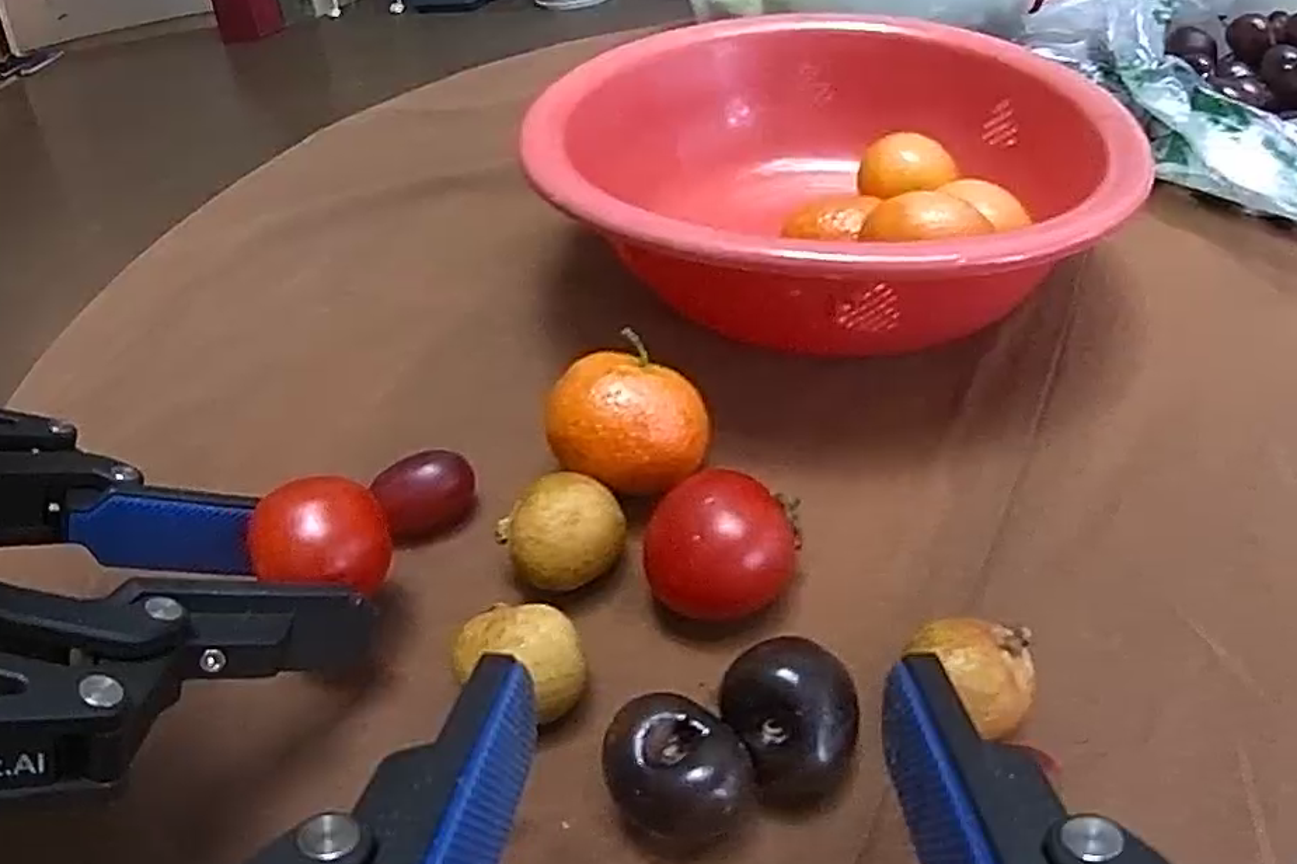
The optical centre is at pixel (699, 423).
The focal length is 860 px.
where is the big mandarin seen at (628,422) relative to the camera? answer as x, y, z in metres, using x right, y up, z backward.
-0.017, 0.008, -0.195

